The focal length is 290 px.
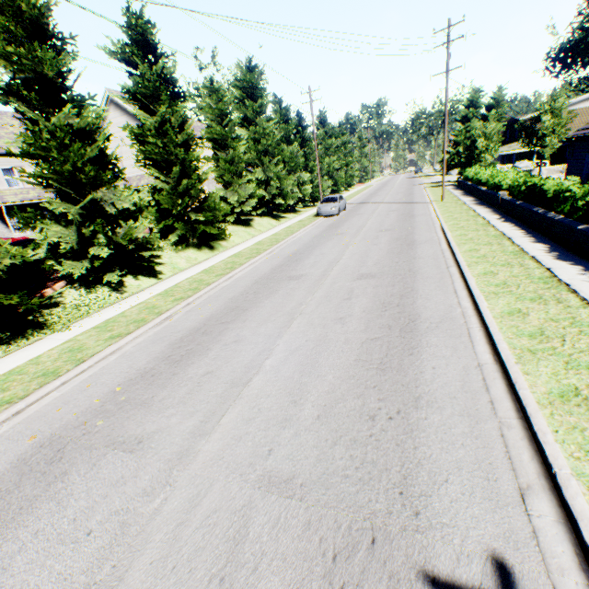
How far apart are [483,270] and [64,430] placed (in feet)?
36.2

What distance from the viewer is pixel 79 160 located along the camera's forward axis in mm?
10398

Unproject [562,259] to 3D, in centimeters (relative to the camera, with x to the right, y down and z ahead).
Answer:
(818, -108, 898)

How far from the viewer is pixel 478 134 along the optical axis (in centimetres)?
3178

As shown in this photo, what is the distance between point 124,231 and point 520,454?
13413 millimetres

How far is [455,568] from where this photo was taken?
2705mm

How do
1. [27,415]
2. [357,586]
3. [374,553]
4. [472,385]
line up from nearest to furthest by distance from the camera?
[357,586] → [374,553] → [472,385] → [27,415]

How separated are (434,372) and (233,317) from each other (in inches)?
220

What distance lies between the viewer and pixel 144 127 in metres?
13.7

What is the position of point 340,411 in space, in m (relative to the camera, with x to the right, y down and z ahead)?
(0.72, 1.86, 4.66)

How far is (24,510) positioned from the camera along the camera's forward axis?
3.86m

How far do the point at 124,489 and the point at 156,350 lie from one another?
3953 mm

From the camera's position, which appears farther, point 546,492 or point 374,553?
point 546,492

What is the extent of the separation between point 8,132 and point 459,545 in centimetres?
3673

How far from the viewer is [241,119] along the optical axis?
941 inches

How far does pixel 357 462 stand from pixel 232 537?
1.68 meters

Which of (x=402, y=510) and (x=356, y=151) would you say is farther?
(x=356, y=151)

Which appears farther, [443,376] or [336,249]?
[336,249]

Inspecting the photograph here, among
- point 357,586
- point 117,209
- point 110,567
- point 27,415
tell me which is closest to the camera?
point 357,586

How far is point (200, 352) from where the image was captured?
7027mm

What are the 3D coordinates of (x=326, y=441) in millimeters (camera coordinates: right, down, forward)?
(451, 2083, 4180)

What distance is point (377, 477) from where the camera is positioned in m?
3.60

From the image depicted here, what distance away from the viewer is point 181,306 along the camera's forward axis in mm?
10062
